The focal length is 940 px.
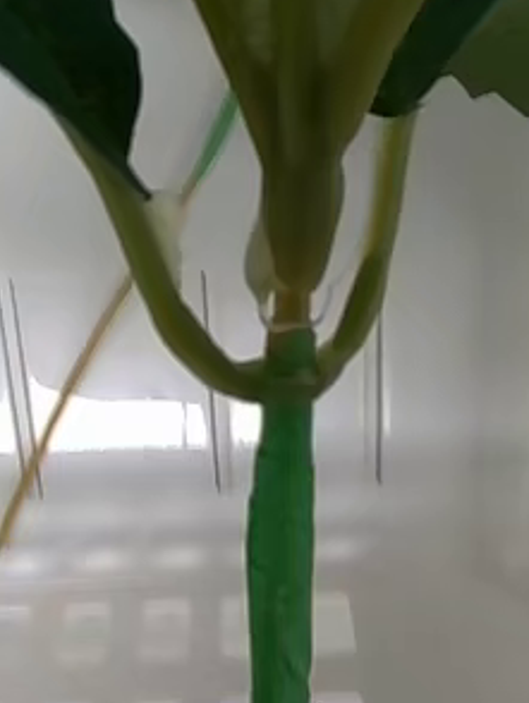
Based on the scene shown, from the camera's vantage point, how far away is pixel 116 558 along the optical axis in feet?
1.030

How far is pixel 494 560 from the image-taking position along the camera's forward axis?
1.023ft

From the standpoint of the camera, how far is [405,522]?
31.5 centimetres

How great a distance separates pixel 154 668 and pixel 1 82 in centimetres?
17.5

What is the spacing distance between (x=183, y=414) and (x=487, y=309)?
0.325 ft

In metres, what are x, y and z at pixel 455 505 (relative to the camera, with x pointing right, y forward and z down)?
(0.063, 0.314, 0.050)

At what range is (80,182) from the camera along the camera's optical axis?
0.868ft

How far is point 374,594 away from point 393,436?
0.166 ft

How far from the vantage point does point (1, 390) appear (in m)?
0.291

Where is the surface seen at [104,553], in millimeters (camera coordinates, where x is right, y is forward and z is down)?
(-52, 314, 66)

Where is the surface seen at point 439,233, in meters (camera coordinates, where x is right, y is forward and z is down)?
(0.052, 0.276, -0.035)

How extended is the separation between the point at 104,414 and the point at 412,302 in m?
0.101

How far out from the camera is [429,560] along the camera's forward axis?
0.313m

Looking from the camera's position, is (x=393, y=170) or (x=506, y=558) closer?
(x=393, y=170)

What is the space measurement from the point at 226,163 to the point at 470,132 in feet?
0.231

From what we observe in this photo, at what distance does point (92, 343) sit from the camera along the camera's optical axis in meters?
0.285

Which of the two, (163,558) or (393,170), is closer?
(393,170)

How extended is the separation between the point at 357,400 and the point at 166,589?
0.286 feet

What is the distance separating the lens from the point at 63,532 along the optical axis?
31.2 centimetres

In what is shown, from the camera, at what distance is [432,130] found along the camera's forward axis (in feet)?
0.868
